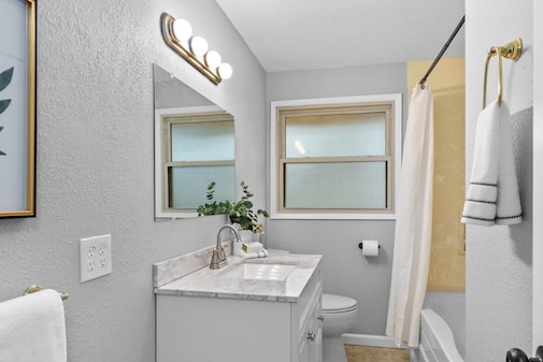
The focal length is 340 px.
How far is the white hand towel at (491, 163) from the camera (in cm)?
74.4
